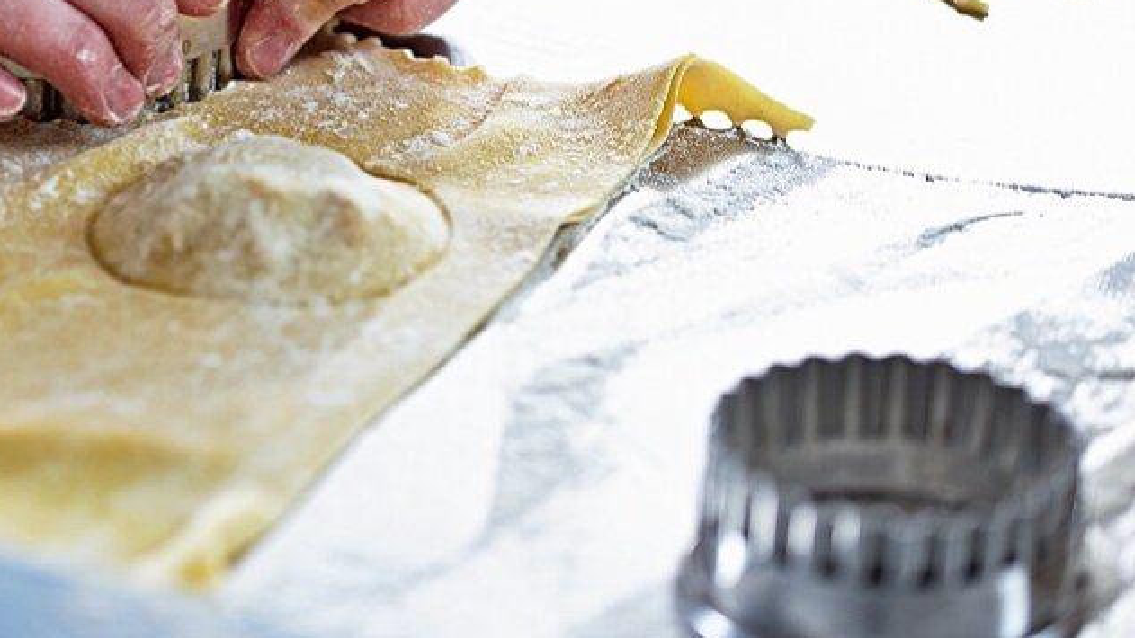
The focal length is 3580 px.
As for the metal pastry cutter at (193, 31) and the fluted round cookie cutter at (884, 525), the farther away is the metal pastry cutter.
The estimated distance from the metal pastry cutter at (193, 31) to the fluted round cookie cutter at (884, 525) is 25.7 centimeters.
